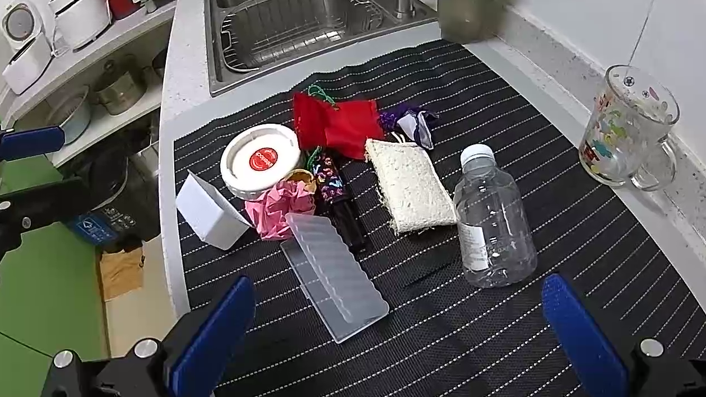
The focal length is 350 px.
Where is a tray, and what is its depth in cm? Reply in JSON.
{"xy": [335, 281], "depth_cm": 24.9}
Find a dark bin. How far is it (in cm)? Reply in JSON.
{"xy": [111, 203], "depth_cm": 97.9}
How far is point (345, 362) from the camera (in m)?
0.24
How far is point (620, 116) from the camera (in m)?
0.26
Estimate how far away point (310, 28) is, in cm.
76.0
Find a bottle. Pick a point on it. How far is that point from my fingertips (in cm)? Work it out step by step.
Where the fingertips would meet: at (399, 273), depth ≈ 12.9 cm
Bottle: at (492, 220), depth ≈ 26.1 cm
Forward = object depth − fingertip depth = 26.1 − 12.9 = 13.2 cm
Right of the fingertips ≈ 7.4 cm
Down from the fingertips ≈ -0.4 cm
Distance = √(forward² + right² + down²) = √(13.2² + 7.4² + (-0.4)²) = 15.1 cm
